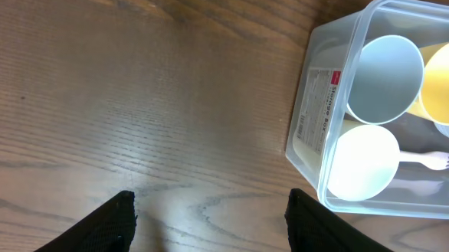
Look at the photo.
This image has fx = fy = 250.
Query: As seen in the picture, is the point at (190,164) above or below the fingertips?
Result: Above
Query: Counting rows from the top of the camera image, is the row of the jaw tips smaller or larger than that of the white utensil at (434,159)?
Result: Larger
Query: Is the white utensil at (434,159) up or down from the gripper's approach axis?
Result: Down
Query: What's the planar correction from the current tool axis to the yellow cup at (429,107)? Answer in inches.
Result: Right by 8.1 inches / down by 0.9 inches
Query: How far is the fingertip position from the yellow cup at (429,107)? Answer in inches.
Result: Roughly 9.8 inches
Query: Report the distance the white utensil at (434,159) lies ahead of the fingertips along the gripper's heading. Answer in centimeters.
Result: Roughly 20.3 centimeters
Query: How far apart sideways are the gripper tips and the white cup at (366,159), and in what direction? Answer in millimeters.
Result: Right by 149 millimeters
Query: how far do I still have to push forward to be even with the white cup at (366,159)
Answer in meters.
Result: Roughly 0.116 meters
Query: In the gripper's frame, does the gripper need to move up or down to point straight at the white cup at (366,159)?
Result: Down
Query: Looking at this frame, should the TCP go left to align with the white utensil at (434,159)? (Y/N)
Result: N
